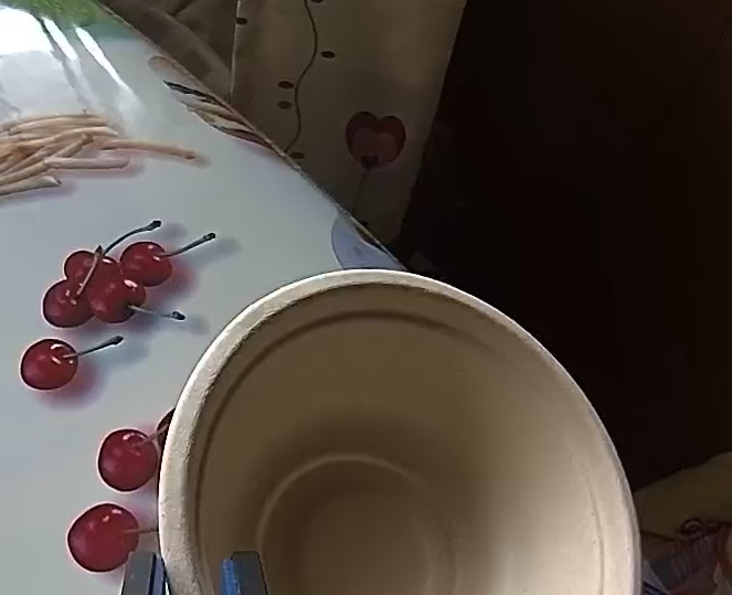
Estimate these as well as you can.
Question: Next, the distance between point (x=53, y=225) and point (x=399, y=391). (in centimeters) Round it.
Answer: about 13 centimetres

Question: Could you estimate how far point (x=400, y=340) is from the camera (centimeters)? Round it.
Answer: about 18 centimetres

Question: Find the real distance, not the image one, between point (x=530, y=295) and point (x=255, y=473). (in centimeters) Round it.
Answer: about 81 centimetres

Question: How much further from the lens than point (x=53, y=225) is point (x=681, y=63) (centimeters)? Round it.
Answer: about 50 centimetres

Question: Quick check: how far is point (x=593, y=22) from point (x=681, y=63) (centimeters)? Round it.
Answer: about 12 centimetres

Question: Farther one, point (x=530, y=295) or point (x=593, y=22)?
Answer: point (x=530, y=295)

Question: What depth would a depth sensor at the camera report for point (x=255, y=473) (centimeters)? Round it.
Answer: about 17 centimetres

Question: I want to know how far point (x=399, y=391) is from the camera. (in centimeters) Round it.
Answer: about 19 centimetres

